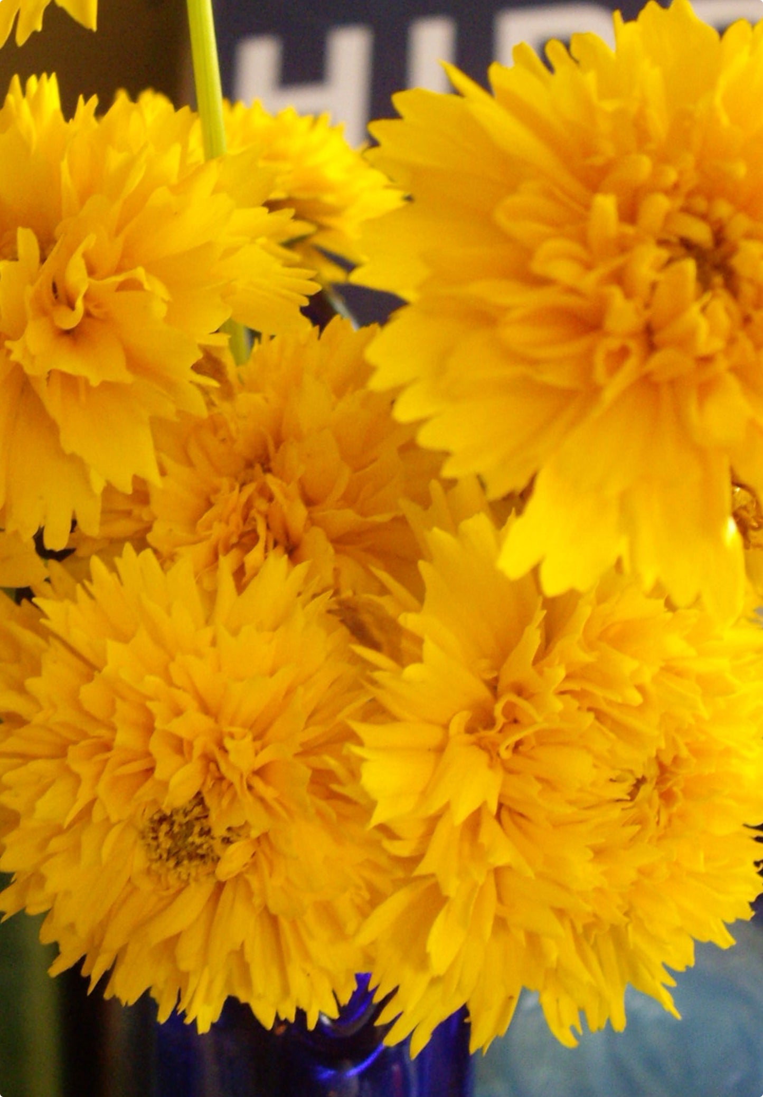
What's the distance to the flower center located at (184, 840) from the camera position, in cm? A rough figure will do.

Looks like 19cm.

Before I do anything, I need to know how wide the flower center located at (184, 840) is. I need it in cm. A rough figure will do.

Roughly 1cm.

